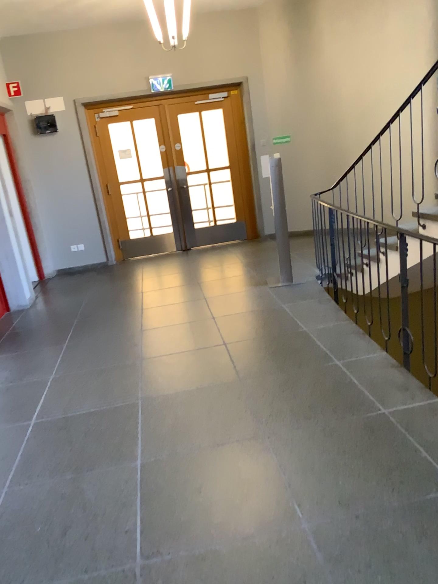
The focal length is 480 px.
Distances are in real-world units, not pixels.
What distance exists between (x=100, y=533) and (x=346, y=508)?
1.06 meters

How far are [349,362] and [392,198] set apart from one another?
1629mm

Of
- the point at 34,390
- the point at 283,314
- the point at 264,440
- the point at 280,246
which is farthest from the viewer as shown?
the point at 280,246

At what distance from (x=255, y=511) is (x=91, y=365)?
2.16 m

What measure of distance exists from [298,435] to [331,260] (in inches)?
92.5

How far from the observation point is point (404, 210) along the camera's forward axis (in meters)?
4.08

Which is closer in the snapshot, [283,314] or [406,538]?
[406,538]

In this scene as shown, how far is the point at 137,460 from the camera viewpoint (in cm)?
256

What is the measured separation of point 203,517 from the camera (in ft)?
6.91

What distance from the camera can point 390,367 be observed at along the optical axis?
3.18 metres

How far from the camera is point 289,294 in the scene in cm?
484

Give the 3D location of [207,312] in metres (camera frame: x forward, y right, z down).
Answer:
(4.73, -0.10, 0.26)

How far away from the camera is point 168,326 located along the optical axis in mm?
4520

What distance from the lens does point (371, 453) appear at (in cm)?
237

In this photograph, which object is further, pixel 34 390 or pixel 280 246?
pixel 280 246

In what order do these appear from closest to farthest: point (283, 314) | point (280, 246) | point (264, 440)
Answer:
point (264, 440), point (283, 314), point (280, 246)

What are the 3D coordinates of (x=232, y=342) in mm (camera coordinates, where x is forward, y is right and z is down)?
(3943, 120, 461)

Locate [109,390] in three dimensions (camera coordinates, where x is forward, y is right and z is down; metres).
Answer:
(3.40, -0.76, 0.74)

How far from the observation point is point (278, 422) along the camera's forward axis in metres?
2.74

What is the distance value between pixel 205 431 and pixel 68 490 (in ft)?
2.56

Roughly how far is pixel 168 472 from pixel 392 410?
1.27 meters

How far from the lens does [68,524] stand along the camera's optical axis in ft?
7.12

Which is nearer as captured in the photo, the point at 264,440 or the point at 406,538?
the point at 406,538
